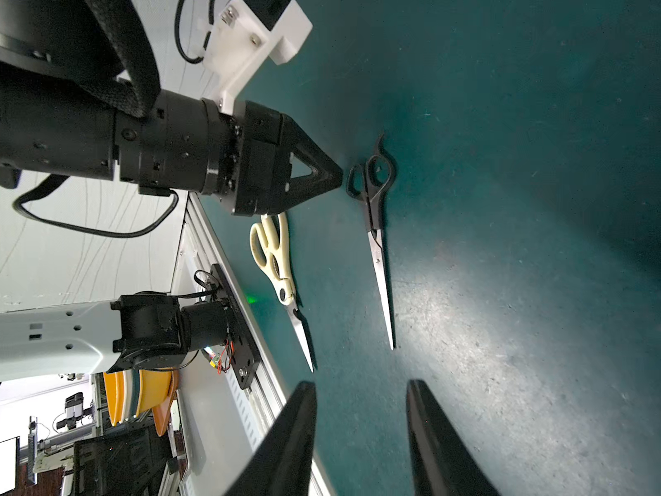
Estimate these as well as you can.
Is the distance from the camera to the point at (113, 360) greater than the distance to the point at (562, 95)? (Y/N)
Y
Check which of the point at (288, 175) and the point at (41, 51) is farther from the camera.
The point at (288, 175)
What distance separates the point at (163, 270) from the camera? (in millimetres) No need to be exact.
688 mm
More than 80 mm between the camera and the point at (508, 408)? (Y/N)
Y
Depth to the point at (334, 332), please. (in millimetres) No need to be exact.
274 mm
